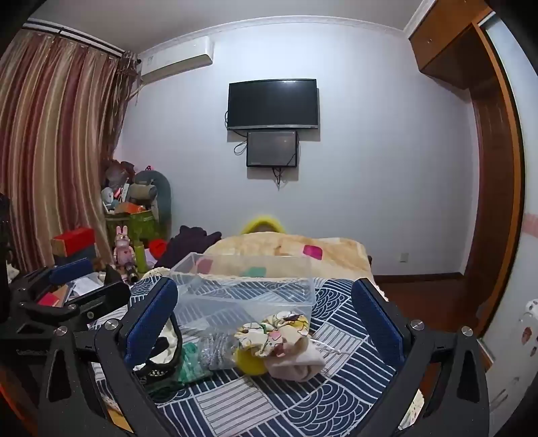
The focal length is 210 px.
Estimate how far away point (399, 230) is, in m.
1.519
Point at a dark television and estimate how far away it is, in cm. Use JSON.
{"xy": [273, 104], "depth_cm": 144.7}
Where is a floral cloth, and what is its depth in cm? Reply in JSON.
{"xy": [272, 333], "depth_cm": 19.3}
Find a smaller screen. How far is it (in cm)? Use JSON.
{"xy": [272, 148], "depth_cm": 152.1}
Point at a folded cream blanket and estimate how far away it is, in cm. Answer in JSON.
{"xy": [285, 245], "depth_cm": 89.9}
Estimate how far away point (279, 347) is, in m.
0.179
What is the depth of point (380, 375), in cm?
17.2
